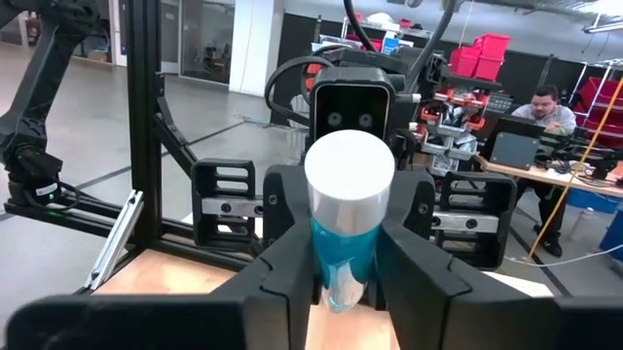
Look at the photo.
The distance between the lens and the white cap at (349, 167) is 7.8 cm.
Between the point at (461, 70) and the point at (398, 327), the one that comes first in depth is the point at (398, 327).
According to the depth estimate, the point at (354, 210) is 7.6 cm from the camera.
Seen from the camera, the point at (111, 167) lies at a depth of 267.2 cm.
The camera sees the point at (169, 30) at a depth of 480.0 cm.
